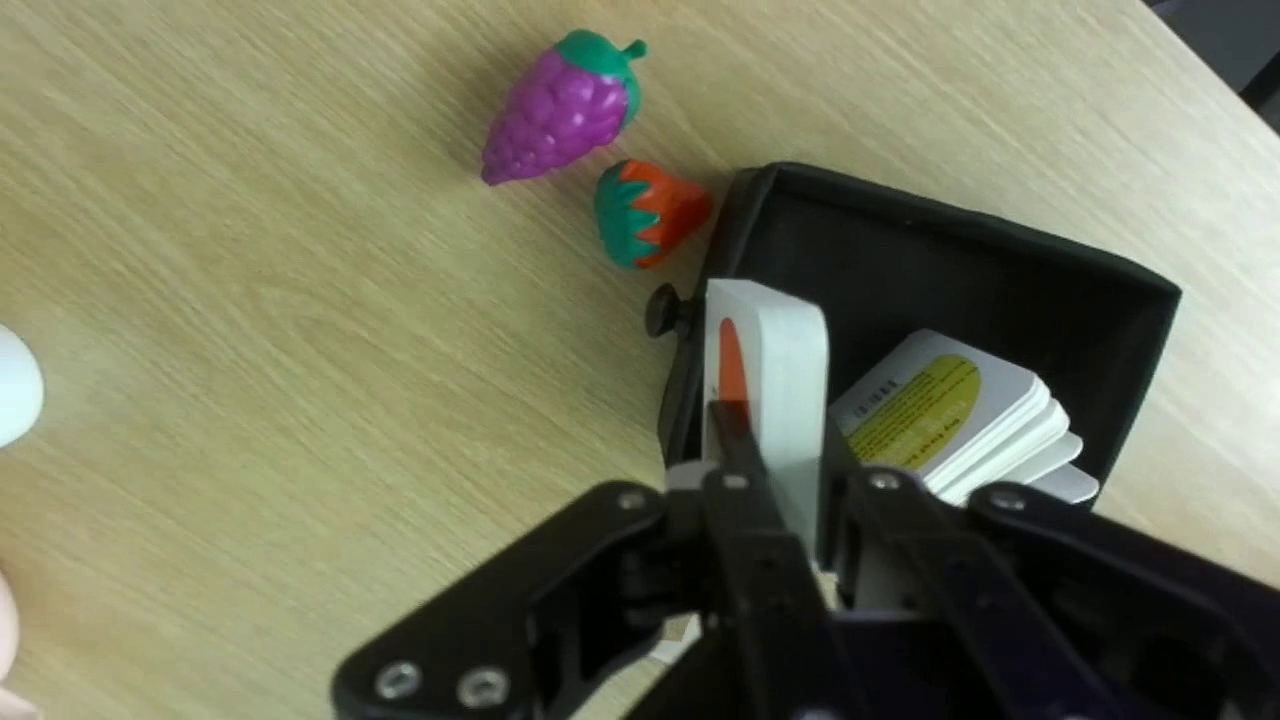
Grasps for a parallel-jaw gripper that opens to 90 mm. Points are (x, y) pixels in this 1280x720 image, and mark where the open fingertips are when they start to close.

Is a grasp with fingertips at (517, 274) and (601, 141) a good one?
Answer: No

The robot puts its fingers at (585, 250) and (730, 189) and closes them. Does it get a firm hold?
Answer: No

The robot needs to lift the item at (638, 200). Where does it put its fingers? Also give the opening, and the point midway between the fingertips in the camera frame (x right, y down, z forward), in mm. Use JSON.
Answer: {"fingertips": [[626, 278], [663, 152]], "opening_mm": 56, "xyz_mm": [2, -65, 321]}

